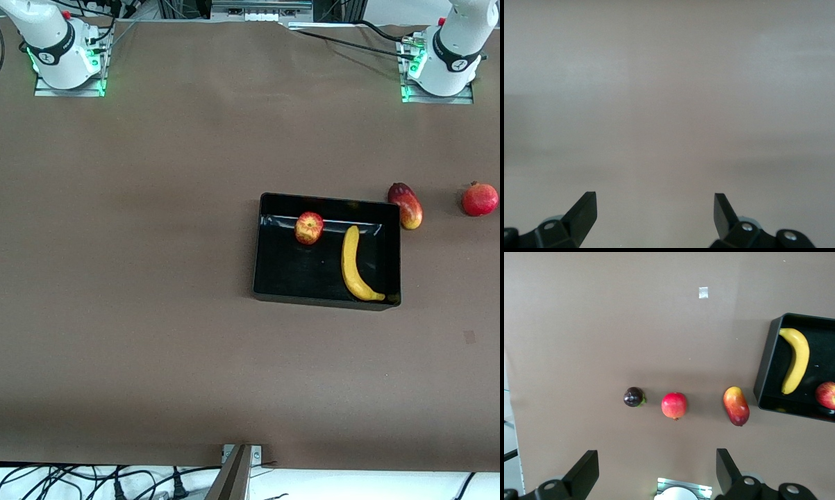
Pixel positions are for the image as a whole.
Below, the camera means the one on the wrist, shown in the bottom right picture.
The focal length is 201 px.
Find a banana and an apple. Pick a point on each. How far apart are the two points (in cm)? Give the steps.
Banana: pixel (796, 358), depth ≈ 52.7 cm
Apple: pixel (825, 395), depth ≈ 52.1 cm
Difference across the image ≈ 12.2 cm
Depth difference = 52.7 - 52.1 = 0.6 cm
Straight-line distance = √(difference across the image² + depth difference²) = √(12.2² + 0.6²) = 12.2 cm
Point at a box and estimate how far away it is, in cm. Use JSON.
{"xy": [765, 374], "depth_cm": 51.6}
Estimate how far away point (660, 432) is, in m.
0.686
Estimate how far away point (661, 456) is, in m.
0.710
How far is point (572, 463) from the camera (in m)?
0.781
